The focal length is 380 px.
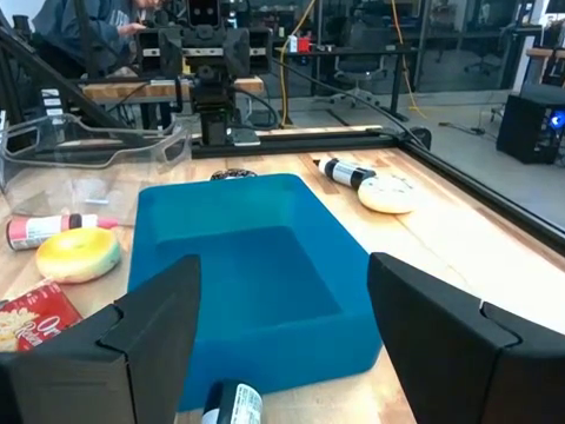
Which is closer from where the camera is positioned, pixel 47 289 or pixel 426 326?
pixel 426 326

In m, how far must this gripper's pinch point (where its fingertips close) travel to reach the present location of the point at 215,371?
0.158

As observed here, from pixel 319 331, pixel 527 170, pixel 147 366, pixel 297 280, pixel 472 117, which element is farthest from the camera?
pixel 472 117

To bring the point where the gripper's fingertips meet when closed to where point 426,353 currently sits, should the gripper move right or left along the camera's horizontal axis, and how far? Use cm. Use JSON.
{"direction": "right", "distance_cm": 2.6}

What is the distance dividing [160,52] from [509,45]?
5.608 metres

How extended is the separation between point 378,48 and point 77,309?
15.553ft

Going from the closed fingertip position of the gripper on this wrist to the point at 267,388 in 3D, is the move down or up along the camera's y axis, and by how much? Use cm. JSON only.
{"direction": "down", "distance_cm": 10.2}

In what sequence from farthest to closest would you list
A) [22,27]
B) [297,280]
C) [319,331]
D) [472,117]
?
1. [472,117]
2. [22,27]
3. [297,280]
4. [319,331]

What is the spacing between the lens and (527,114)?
3223 mm

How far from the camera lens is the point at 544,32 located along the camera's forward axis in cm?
343.2

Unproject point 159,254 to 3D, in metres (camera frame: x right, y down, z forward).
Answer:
(-0.139, 0.048, 0.424)

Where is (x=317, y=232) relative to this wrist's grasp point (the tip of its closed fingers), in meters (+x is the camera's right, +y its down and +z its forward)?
(0.032, 0.004, 0.289)

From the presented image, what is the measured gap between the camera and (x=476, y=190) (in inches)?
22.59

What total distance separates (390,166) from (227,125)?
326 millimetres

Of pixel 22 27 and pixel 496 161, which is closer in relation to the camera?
pixel 22 27

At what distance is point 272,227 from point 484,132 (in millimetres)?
4202

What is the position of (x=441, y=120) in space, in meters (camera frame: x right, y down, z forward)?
(1.810, -1.041, 4.466)

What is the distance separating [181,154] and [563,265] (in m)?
0.464

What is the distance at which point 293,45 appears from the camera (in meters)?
4.256

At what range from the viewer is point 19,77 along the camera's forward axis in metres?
0.622

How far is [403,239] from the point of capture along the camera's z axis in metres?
0.463

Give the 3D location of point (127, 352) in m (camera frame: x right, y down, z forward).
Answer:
(-0.023, 0.021, 0.056)

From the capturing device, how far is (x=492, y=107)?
14.499ft

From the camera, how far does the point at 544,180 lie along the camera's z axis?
9.615ft

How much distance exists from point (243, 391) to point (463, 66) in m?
5.598

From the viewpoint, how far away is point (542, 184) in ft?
9.463

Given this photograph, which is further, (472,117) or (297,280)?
(472,117)
